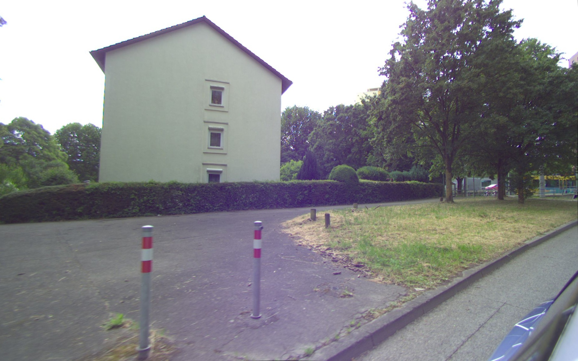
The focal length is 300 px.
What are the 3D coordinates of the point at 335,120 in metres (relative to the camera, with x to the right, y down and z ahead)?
(7.92, -8.52, 46.92)

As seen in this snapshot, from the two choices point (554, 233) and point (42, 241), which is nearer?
point (42, 241)

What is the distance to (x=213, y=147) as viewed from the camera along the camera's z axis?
19160mm

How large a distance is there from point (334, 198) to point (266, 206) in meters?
4.98

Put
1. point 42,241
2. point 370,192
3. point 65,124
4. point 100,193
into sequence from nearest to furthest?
point 42,241, point 100,193, point 370,192, point 65,124

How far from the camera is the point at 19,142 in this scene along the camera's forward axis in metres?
45.3

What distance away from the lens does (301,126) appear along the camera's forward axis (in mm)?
64679

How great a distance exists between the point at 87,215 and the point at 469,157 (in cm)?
2682

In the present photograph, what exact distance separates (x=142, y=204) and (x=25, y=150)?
1797 inches

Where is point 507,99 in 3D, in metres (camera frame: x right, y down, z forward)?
(11.63, -3.91, 15.63)

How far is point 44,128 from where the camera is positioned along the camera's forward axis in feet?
163

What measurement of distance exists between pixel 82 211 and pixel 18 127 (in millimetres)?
48217

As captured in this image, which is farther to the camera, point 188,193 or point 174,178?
point 174,178

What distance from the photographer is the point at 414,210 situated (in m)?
11.9

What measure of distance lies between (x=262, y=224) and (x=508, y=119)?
605 inches

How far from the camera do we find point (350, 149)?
4708 centimetres

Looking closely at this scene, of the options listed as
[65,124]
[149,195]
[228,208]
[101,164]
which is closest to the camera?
[149,195]

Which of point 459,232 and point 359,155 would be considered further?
point 359,155

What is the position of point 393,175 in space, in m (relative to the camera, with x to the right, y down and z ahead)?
(9.89, -0.16, 27.15)

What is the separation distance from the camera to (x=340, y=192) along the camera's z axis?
64.6 ft

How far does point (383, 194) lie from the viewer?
2237cm

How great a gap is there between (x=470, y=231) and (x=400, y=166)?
90.2 feet

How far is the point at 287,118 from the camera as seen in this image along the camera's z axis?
63270 mm
